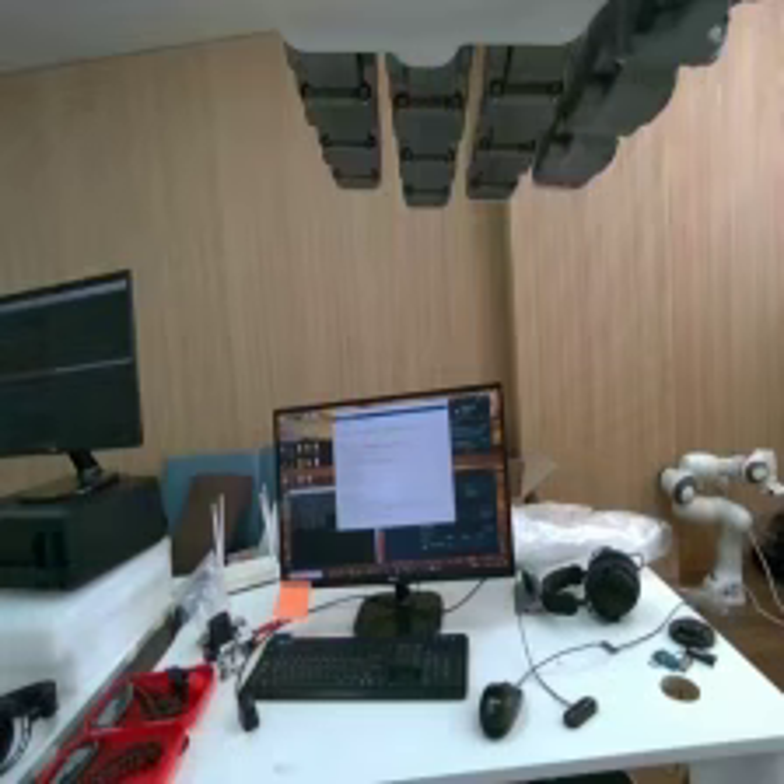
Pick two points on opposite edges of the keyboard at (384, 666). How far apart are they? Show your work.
Real span ≈ 42.9 cm
Endpoints: (257, 666), (467, 666)
Span in the image = 467 - 257 = 210 px
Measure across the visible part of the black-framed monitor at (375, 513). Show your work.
Real span ≈ 52.6 cm
Endpoints: (281, 519), (509, 505)
Span in the image = √((509 - 281)² + (519 - 505)²) = 228 px
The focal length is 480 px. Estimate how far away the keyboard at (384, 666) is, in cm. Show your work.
Distance = focal length × real span / span in the image = 480 × 42.9 / 210 = 98.1 cm
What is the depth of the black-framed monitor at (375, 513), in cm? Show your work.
Distance = focal length × real span / span in the image = 480 × 52.6 / 228 = 110.7 cm
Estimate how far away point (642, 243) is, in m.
2.607
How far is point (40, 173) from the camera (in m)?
2.817
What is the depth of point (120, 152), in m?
2.804
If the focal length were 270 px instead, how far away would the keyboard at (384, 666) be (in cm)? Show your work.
Distance = focal length × real span / span in the image = 270 × 42.9 / 210 = 55.2 cm
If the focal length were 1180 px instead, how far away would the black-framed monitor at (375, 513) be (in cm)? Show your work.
Distance = focal length × real span / span in the image = 1180 × 52.6 / 228 = 272.2 cm
